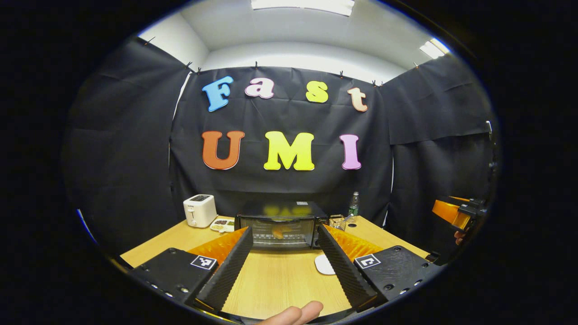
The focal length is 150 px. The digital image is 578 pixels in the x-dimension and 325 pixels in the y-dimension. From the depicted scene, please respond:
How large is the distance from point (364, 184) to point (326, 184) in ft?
0.994

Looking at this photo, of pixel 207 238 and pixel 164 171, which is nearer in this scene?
pixel 207 238

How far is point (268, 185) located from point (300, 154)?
0.302 m

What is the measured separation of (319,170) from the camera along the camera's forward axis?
919 mm

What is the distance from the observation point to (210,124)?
860 mm

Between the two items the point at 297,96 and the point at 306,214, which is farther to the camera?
the point at 297,96

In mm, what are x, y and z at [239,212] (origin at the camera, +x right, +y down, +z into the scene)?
(-160, 181, 442)

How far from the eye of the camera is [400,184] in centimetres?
83.3

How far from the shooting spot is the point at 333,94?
1009mm

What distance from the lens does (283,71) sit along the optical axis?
3.161ft

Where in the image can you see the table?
(276,280)

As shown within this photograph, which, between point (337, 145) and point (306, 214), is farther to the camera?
point (337, 145)

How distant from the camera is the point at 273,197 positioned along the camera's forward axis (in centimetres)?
87.1

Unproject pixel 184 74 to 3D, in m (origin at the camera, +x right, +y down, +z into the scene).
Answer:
(-0.826, -0.833, 0.707)

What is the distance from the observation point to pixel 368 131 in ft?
3.197

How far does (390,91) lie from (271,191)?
1.450 m

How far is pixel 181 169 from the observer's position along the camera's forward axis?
2.603ft

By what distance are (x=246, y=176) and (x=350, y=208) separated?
0.652 meters
